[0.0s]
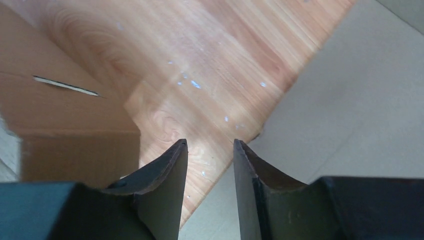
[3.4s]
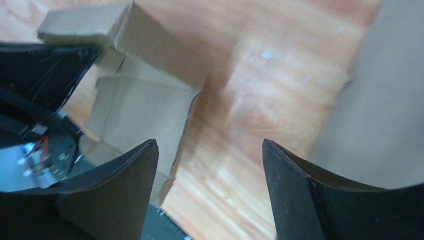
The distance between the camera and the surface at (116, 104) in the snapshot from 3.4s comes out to 24 centimetres.
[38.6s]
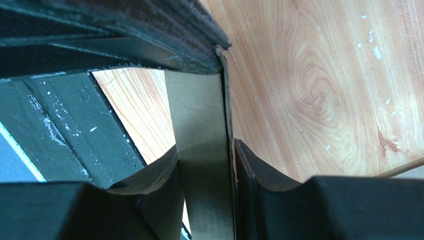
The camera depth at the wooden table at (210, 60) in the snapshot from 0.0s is 17 centimetres.
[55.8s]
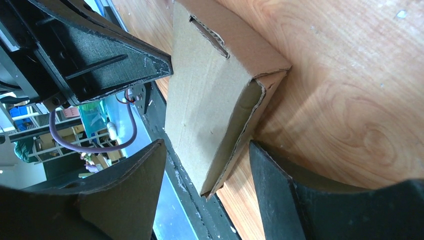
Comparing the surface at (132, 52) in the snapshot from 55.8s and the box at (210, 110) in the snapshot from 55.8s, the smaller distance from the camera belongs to the box at (210, 110) in the snapshot from 55.8s.
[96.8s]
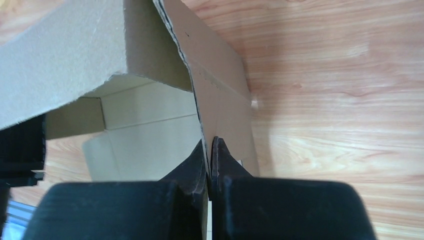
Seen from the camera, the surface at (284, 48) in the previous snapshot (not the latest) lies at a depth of 11 centimetres.
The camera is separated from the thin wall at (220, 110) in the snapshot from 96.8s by 16 centimetres.
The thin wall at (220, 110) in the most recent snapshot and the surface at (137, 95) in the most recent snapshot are 22 centimetres apart.
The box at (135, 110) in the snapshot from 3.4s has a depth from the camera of 23 centimetres.
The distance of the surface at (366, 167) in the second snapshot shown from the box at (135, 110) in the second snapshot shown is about 21 centimetres.
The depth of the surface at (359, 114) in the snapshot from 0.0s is 16 centimetres.
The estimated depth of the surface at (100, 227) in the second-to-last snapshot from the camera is 6 centimetres.
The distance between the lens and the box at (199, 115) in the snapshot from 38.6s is 9 centimetres.
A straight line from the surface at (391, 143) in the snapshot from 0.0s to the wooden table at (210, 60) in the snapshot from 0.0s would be 15 centimetres long.
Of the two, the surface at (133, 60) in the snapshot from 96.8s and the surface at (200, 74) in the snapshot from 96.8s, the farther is the surface at (200, 74) in the snapshot from 96.8s.
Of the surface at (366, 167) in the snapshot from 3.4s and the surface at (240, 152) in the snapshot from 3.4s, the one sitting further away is the surface at (240, 152) in the snapshot from 3.4s.
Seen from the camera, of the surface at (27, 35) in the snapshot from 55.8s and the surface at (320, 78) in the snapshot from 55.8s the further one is the surface at (27, 35) in the snapshot from 55.8s.
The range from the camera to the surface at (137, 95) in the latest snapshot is 34 centimetres.
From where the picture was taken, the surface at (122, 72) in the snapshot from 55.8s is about 17 centimetres away.
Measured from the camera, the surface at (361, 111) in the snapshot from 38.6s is 16 centimetres away.
